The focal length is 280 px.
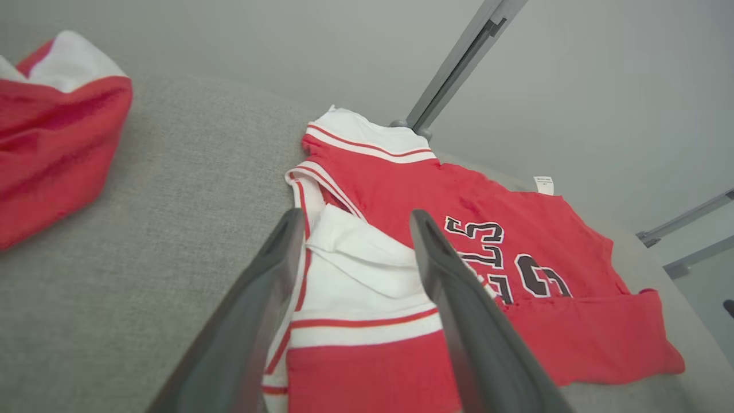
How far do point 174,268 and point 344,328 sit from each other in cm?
10.1

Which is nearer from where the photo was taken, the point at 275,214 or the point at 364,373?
the point at 364,373

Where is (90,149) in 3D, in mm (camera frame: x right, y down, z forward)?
(-151, -26, 148)

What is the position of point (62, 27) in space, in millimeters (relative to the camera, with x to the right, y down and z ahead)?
(-556, -312, 474)

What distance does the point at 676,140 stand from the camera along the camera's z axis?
0.71m

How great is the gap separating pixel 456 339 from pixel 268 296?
4.8 cm

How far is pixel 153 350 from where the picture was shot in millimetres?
129

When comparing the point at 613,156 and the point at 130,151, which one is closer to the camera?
the point at 130,151

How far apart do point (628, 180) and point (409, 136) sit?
2.871 ft

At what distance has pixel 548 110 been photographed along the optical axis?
64.7 cm

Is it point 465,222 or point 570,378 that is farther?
point 465,222

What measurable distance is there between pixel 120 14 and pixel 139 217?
54.9 cm

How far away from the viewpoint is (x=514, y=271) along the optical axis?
26.2cm

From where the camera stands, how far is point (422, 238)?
9.0cm

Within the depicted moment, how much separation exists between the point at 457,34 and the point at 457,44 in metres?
0.02

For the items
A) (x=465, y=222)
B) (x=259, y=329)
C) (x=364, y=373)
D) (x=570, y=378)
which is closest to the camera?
(x=259, y=329)

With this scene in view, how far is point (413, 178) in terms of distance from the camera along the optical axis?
0.30m

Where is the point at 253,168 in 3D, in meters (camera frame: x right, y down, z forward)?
(-0.089, -0.023, 0.222)

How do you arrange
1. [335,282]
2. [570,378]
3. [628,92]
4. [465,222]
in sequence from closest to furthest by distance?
[335,282]
[570,378]
[465,222]
[628,92]

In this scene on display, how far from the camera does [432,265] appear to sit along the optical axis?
0.265 feet

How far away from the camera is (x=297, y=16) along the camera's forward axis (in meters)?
0.49

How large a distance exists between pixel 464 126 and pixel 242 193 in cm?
60.2

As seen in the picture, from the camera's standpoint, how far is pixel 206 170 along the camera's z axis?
0.665ft
